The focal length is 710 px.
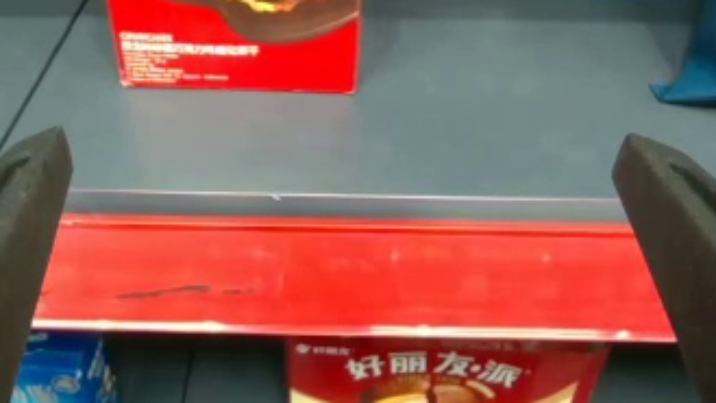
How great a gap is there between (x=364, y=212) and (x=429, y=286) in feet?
0.122

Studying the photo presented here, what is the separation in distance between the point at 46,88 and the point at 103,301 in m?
0.106

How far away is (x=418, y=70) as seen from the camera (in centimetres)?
32.5

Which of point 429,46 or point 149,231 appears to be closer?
point 149,231

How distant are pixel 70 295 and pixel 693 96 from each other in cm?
26.4

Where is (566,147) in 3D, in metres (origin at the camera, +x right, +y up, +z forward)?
(0.081, 0.022, 0.284)

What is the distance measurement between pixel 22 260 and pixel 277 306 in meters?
0.174

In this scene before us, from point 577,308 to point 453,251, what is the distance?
5.1cm

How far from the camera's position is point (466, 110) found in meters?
0.302

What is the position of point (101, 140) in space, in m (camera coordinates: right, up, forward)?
(-0.103, 0.025, 0.278)

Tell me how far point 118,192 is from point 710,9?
257 mm

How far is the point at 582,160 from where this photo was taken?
0.278 m

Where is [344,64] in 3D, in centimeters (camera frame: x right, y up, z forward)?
(-0.6, 5.8, 30.1)

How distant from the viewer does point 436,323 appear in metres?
0.273

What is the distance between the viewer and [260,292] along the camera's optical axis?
0.268 m

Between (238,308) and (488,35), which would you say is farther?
(488,35)

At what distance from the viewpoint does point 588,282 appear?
10.50 inches

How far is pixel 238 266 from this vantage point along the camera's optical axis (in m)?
0.263

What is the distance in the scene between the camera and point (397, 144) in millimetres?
281

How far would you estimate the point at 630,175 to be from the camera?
4.97 inches

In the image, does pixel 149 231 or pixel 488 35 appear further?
pixel 488 35
